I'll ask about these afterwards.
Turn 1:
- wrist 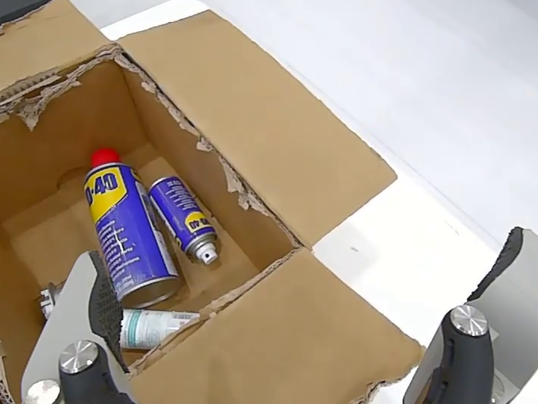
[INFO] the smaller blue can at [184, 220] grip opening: 44 mm
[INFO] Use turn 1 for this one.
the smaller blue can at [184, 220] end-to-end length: 119 mm
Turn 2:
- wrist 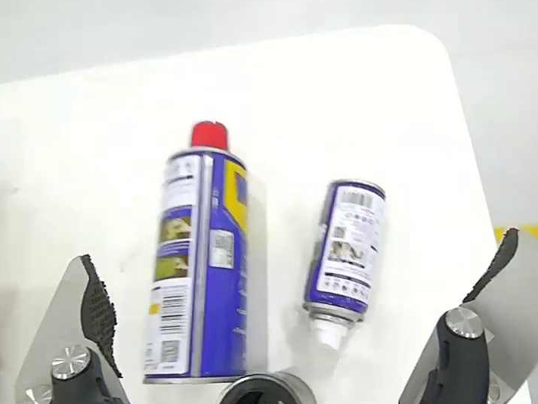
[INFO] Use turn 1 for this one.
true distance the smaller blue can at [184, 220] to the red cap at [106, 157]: 128 mm
